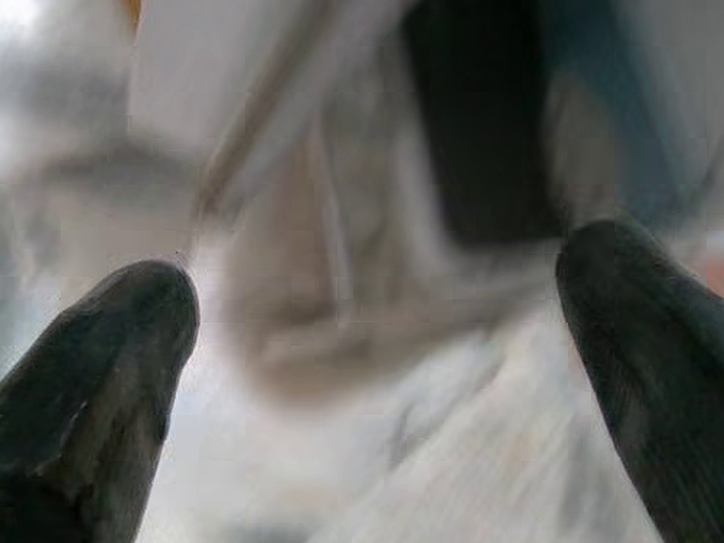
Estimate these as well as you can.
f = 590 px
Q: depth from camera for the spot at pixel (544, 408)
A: 38.2 in
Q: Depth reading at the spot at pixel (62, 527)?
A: 2.4 in
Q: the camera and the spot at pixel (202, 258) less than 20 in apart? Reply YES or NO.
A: NO
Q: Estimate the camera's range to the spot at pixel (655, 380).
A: 2.9 in
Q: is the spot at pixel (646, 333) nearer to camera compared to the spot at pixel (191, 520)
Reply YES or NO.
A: YES
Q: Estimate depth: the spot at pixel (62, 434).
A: 2.3 in
